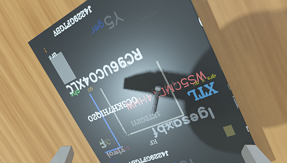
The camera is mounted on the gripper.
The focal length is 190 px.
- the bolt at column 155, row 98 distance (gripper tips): 46 millimetres.
